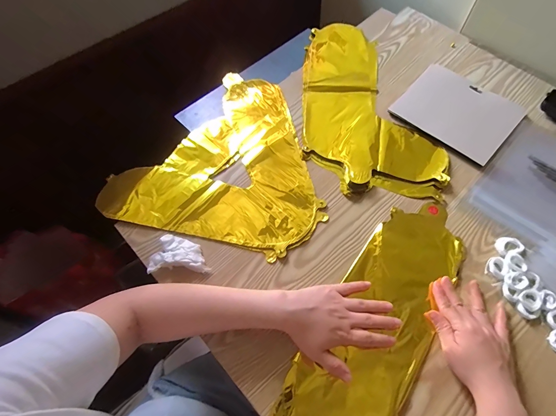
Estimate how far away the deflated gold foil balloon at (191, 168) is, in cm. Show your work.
Endpoints: (117, 220), (274, 83)
True span ≈ 37.6 cm
Apparent span = √((274 − 117)² + (220 − 83)²) = 208 px
Focal length ≈ 300 px
Distance from the camera = focal length × true span / apparent span = 300 × 37.6 / 208 = 54.2 cm
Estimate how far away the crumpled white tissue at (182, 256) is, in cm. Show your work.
Endpoints: (146, 269), (210, 269)
True span ≈ 9.5 cm
Apparent span = 210 − 146 = 64 px
Distance from the camera = focal length × true span / apparent span = 300 × 9.5 / 64 = 44.5 cm
